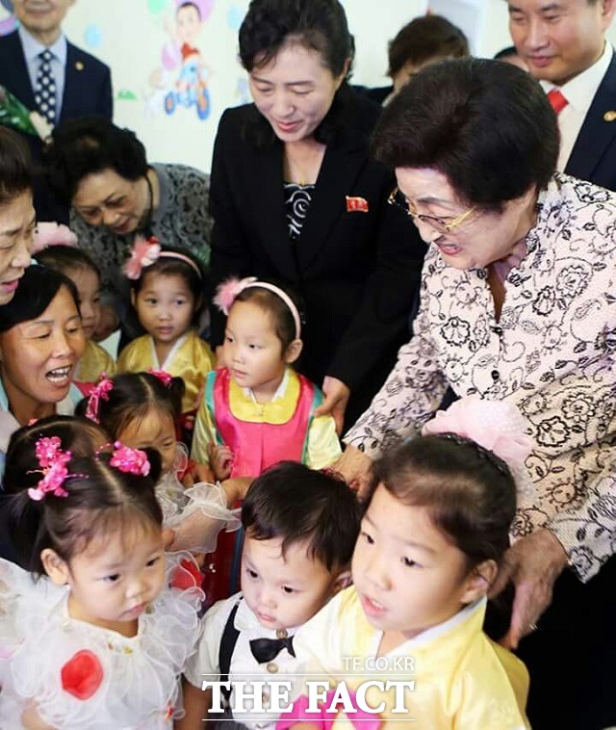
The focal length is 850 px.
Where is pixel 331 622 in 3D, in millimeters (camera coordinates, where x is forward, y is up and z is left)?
(1370, -413, -38)

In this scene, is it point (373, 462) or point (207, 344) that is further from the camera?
point (207, 344)

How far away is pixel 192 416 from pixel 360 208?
2.56 feet

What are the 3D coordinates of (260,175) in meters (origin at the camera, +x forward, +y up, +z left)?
(2.22, 0.49, 0.12)

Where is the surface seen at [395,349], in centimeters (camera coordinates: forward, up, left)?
(227, 4, -23)

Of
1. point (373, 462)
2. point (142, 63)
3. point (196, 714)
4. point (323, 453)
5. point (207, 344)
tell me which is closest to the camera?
point (373, 462)

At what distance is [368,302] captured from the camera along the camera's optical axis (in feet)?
7.28

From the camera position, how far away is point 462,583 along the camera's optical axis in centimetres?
124

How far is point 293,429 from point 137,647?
87 cm

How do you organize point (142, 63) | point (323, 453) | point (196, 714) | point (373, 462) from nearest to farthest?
point (373, 462), point (196, 714), point (323, 453), point (142, 63)

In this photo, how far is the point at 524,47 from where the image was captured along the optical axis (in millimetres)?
2199

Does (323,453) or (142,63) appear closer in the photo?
(323,453)

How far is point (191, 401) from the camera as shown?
2.53 m

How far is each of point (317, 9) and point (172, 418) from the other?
1.02 meters

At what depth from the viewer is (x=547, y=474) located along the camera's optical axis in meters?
1.50

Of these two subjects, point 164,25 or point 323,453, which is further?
point 164,25

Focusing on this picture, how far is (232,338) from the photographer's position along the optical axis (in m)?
2.28

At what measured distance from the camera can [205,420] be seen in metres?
2.34

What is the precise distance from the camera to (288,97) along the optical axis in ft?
6.59

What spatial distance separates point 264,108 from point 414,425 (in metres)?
0.87

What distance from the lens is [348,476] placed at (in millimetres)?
1729

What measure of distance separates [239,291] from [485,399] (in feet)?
3.12

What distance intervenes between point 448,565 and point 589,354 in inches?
19.6
